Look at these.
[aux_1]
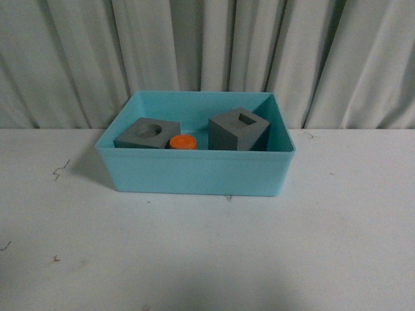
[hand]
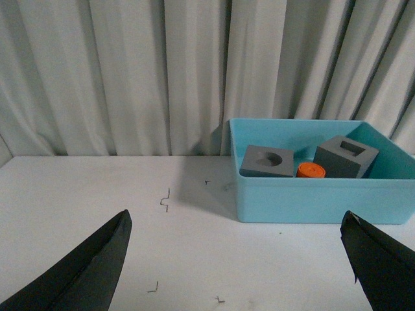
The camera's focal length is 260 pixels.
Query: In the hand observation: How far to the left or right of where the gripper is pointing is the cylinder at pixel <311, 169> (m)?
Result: Right 0.183 metres
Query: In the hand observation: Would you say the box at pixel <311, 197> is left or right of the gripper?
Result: Right
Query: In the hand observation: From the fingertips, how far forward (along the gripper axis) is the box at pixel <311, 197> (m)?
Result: About 0.252 metres
